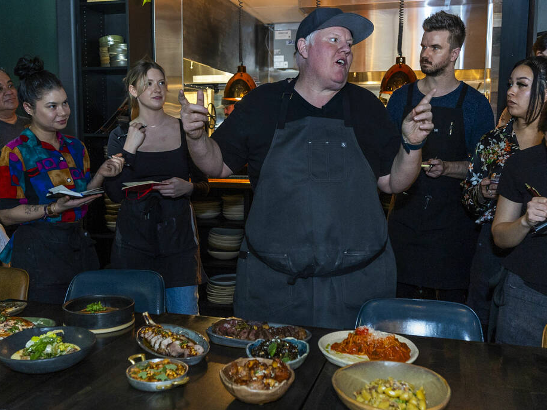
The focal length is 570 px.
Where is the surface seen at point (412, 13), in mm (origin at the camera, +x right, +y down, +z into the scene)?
(1499, -2071, 6124)

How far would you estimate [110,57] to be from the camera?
459 centimetres

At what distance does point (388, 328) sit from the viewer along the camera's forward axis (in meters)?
2.09

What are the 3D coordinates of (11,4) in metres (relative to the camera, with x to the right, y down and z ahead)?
(-2.64, -2.02, 5.70)

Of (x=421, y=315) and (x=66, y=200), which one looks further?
(x=66, y=200)

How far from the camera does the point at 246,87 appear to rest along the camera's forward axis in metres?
4.90

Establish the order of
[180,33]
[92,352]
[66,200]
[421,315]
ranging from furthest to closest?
[180,33] → [66,200] → [421,315] → [92,352]

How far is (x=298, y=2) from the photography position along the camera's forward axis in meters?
6.42

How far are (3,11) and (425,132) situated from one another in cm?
523

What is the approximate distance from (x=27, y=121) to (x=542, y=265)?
3.73 m

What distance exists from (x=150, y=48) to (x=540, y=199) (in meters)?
3.63

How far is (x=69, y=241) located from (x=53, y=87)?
79 centimetres

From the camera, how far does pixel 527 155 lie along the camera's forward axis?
223cm

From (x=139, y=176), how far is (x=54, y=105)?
21.9 inches

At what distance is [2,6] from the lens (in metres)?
5.76

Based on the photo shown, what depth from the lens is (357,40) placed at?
2273mm

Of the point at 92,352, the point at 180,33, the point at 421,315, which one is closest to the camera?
the point at 92,352

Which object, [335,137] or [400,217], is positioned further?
[400,217]

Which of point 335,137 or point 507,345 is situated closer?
point 507,345

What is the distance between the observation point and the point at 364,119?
228 cm

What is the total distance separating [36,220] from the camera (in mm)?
2843

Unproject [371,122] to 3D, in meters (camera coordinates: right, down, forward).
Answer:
(0.40, -0.33, 2.29)

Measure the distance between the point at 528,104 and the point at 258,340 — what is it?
1.77m
